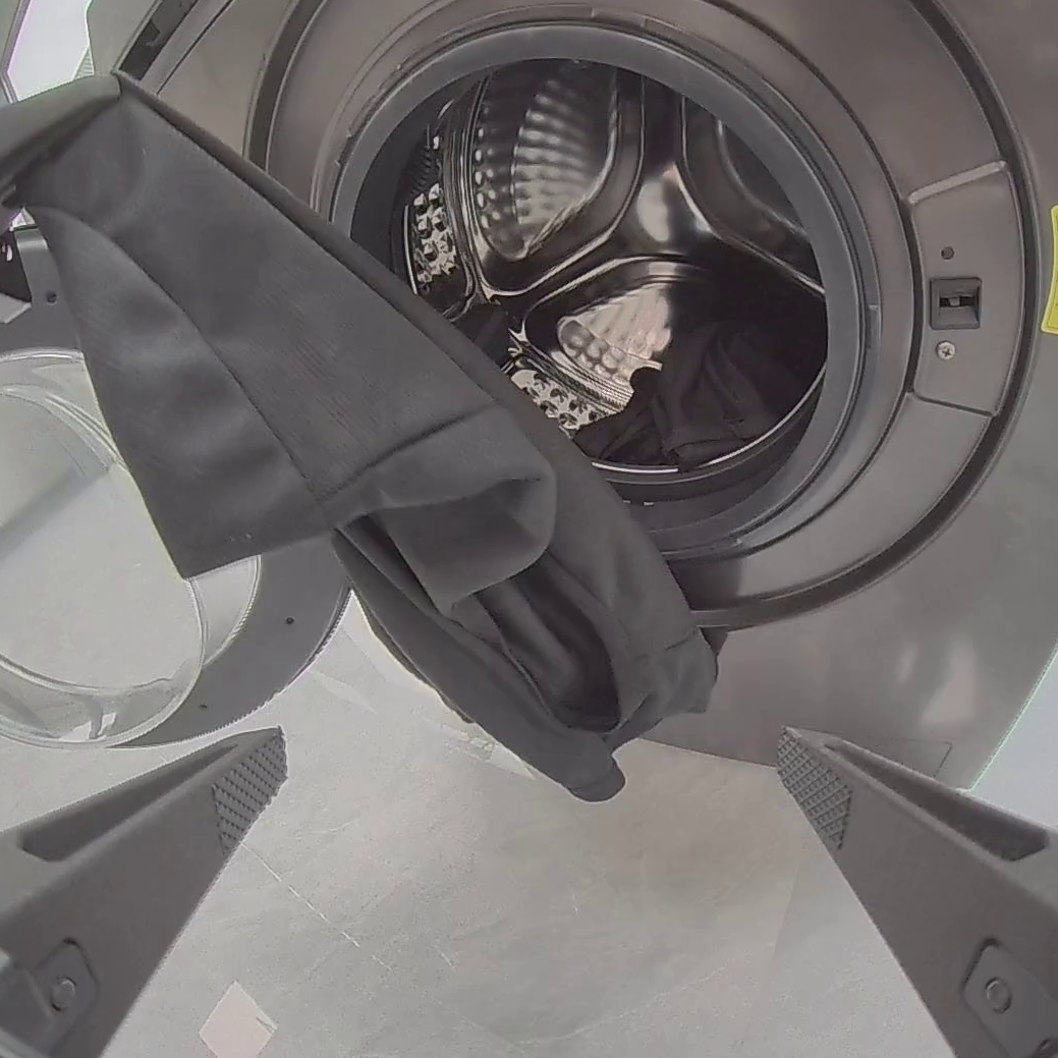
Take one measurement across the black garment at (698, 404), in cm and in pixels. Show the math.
True size ≈ 15.0 cm
Edges: (629, 465), (772, 340)
Apparent size = √((772 − 629)² + (465 − 340)²) = 190 px
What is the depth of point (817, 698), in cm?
35.5
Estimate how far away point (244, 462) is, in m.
0.12
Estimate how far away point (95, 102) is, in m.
0.12
